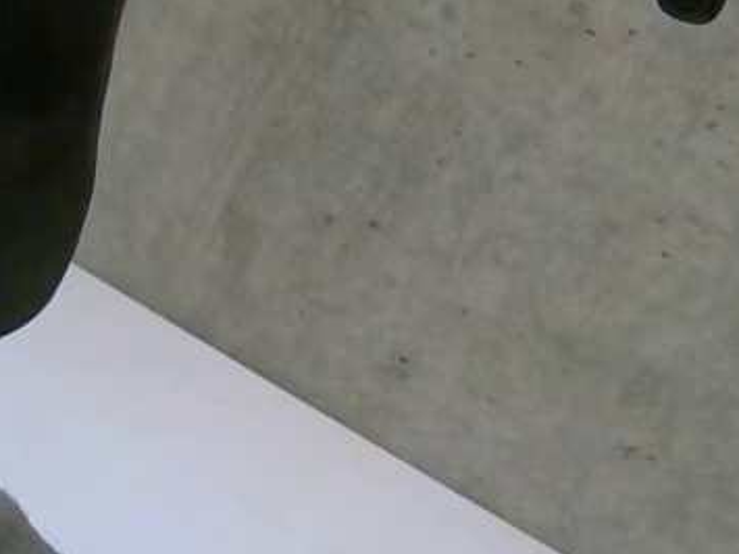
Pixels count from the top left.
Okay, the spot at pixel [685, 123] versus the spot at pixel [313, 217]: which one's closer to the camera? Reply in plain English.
The spot at pixel [685, 123] is closer.

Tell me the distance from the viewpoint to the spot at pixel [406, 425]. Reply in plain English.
Approximately 0.712 m.

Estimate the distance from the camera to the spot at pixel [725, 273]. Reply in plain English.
It's roughly 0.620 m from the lens.

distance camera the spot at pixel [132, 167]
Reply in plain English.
Roughly 0.748 m from the viewpoint.

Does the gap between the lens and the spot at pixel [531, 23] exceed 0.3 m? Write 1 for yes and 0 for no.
1

